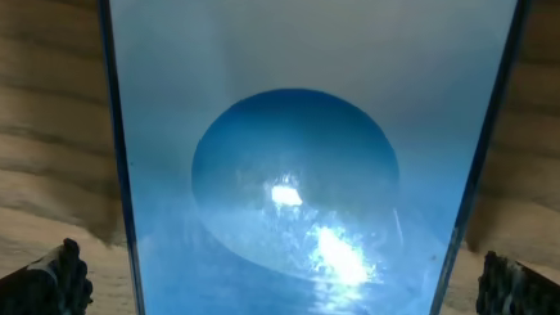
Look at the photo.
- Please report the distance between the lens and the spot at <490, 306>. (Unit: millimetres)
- The depth is 97 millimetres.
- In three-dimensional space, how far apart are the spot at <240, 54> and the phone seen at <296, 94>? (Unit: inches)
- My estimate is 0.5 inches.
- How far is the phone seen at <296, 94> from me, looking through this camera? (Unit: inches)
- Around 3.1 inches.
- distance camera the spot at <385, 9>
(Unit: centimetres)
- Maybe 7.1 centimetres.
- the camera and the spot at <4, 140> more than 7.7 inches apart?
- nope
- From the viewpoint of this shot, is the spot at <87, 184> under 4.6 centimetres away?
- nope
